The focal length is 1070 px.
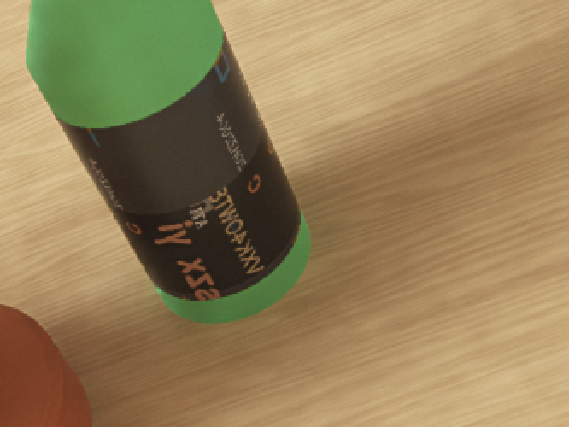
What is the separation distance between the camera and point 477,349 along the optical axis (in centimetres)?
39.1

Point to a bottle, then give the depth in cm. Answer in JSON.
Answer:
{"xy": [156, 106], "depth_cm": 35.4}

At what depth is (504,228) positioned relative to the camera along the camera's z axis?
0.424 m

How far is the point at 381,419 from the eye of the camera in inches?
15.07

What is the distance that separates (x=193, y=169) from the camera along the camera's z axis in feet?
1.235

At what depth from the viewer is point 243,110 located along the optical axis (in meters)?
0.386

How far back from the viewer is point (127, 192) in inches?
15.07

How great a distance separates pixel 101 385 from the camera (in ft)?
1.408
